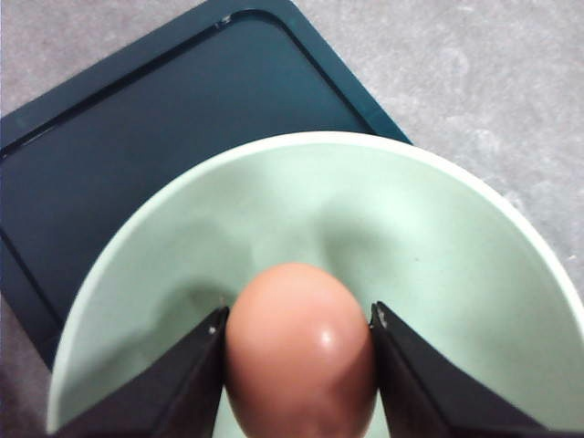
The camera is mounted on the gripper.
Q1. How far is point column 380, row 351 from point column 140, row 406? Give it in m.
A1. 0.058 metres.

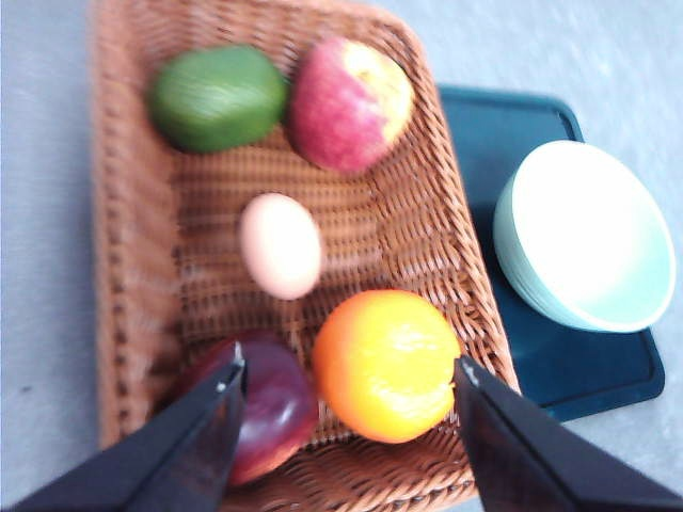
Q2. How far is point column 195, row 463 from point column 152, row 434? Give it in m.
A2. 0.010 metres.

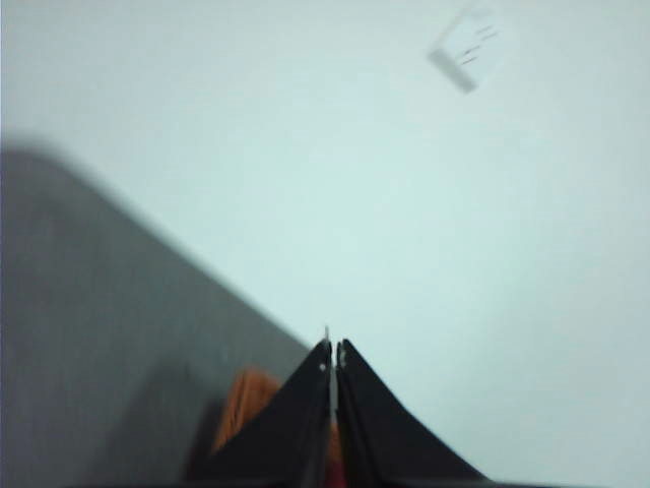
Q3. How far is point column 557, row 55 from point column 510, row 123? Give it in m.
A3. 0.123 metres.

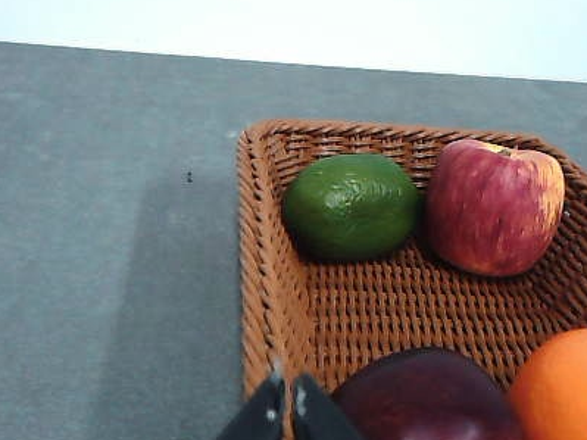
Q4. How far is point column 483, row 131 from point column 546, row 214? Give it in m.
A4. 0.097 metres.

